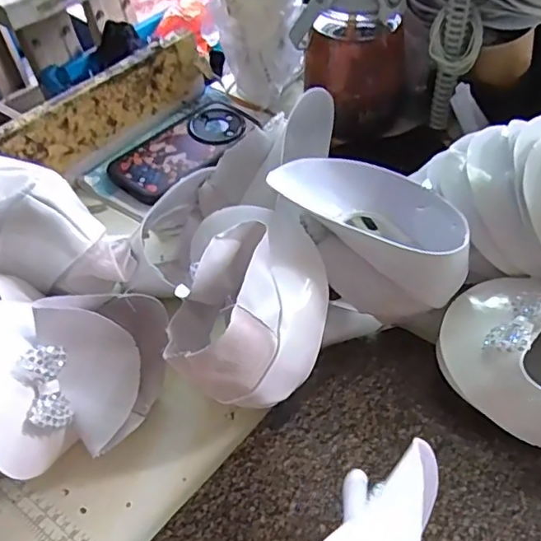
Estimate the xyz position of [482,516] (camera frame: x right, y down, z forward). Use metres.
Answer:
(0.137, 0.160, 0.329)

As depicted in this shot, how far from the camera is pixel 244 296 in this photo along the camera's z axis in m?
0.353

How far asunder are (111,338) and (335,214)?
0.193 m

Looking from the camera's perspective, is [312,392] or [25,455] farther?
[312,392]

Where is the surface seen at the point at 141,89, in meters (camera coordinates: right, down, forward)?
(-0.136, -0.190, 0.653)

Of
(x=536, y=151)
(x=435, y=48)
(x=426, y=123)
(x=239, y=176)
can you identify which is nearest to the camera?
(x=536, y=151)

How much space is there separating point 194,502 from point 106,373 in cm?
10.9

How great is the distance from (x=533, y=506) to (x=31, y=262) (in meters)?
0.407

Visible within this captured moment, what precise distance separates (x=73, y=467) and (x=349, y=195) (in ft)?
0.970

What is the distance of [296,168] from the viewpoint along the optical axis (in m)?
0.456

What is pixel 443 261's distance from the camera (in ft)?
1.289

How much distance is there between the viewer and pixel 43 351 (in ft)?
1.195

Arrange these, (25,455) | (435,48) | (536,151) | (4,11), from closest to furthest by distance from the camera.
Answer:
1. (25,455)
2. (536,151)
3. (435,48)
4. (4,11)

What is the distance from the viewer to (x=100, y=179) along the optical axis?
0.629 meters

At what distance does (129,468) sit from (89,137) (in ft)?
1.215

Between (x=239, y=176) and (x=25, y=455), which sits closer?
(x=25, y=455)

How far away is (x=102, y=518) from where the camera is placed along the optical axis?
0.379 meters

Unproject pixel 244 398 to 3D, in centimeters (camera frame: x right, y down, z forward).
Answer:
(-1.7, 8.8, 36.9)

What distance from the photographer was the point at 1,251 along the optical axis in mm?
451

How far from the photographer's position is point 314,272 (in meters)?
0.403

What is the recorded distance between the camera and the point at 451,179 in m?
0.439

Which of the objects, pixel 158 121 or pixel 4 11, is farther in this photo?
pixel 4 11

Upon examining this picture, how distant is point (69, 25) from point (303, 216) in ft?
3.676
